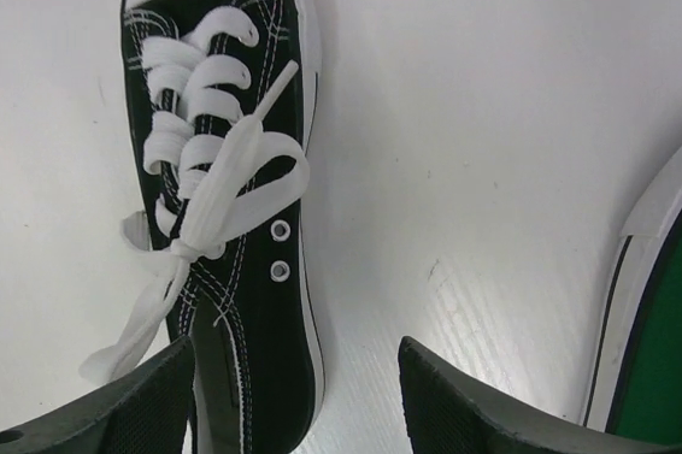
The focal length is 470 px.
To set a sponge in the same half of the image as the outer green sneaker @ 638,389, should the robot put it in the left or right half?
Right
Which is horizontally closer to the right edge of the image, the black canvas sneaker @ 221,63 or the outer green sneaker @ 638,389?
The outer green sneaker
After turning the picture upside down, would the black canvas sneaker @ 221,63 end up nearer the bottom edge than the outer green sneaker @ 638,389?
Yes
